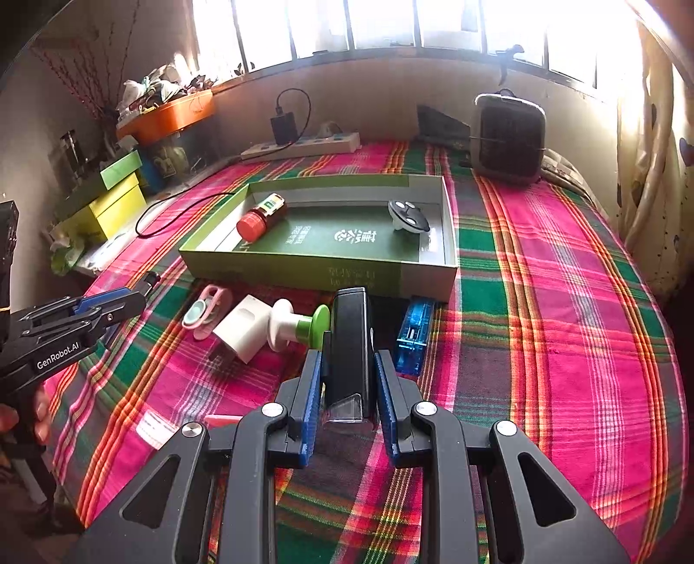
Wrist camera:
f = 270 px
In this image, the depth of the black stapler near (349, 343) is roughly 111 millimeters.
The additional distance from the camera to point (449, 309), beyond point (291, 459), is 117 millimeters.
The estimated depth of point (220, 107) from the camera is 530 millimeters.
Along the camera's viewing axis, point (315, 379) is 94 millimeters out.
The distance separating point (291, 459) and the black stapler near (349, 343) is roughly 57 millimeters.
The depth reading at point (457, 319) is 174 millimeters.
